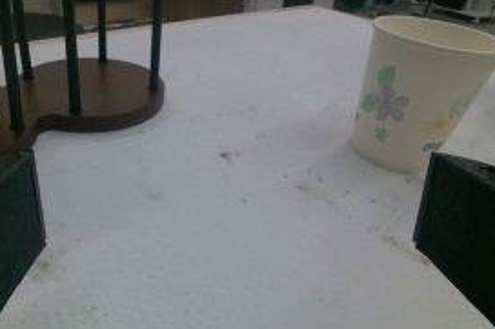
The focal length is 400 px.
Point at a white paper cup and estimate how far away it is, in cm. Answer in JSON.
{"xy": [432, 60], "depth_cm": 20.5}
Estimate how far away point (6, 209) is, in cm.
7.8
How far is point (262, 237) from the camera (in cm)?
18.6
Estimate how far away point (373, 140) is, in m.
0.248
